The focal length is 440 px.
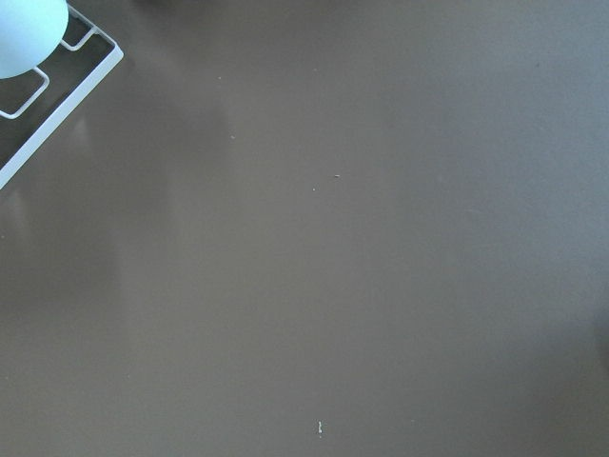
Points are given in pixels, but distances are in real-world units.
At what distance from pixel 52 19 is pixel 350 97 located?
0.21 meters

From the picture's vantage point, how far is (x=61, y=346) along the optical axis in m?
0.33

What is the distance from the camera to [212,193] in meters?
0.35

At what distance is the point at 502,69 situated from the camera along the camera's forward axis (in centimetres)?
37.2

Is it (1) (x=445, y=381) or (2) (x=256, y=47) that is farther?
(2) (x=256, y=47)

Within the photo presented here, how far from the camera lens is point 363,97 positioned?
36.4 centimetres

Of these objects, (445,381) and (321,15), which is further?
(321,15)

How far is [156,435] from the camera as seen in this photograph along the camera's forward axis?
32.3 cm

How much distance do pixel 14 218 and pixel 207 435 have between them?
223 millimetres

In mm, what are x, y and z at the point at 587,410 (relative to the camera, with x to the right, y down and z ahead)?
(215, 137, 335)

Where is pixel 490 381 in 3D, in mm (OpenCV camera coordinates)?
(141, 114, 336)

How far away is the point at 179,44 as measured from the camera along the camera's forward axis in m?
0.37

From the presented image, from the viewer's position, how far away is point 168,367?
33.0 centimetres

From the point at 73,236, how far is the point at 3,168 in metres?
0.08

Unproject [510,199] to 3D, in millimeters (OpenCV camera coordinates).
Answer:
(165, -25, 356)

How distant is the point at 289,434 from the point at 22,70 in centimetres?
30.2

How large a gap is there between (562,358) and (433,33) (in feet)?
0.93

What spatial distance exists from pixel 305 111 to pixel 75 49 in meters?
0.19

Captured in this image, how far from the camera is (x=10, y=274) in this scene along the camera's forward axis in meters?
0.34

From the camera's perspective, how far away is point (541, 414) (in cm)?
33.3

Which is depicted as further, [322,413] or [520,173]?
[520,173]
